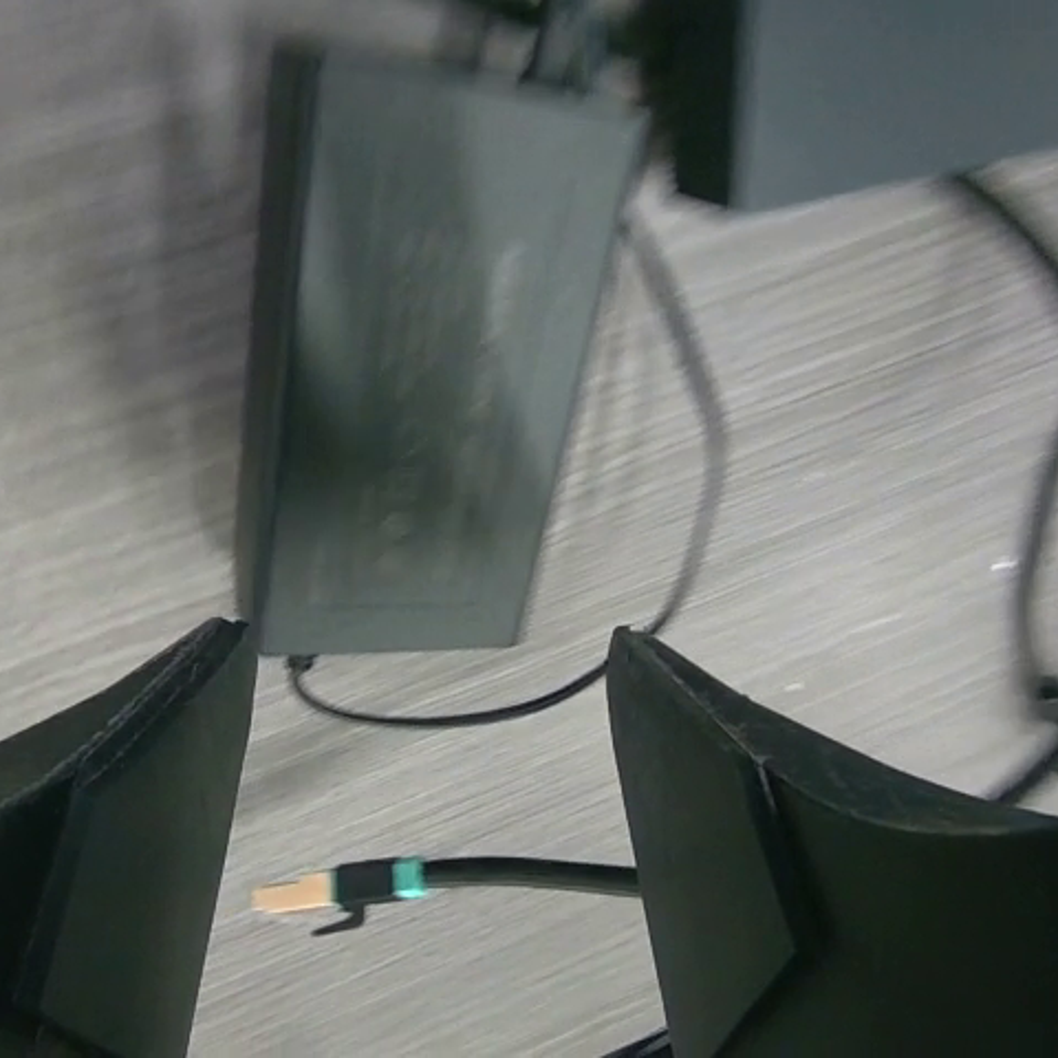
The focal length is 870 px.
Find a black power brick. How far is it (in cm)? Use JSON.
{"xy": [424, 353], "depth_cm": 14.4}
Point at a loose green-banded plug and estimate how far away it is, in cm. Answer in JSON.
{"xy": [331, 891], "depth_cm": 20.3}
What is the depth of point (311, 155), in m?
0.124
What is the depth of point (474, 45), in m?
0.158
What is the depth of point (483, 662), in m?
0.232
